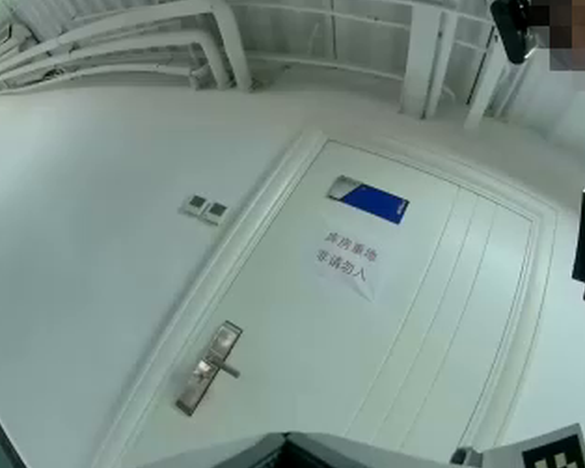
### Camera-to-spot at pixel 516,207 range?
Approximately 0.987 m.

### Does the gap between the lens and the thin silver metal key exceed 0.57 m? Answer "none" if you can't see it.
none

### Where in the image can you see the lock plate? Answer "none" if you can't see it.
217,370

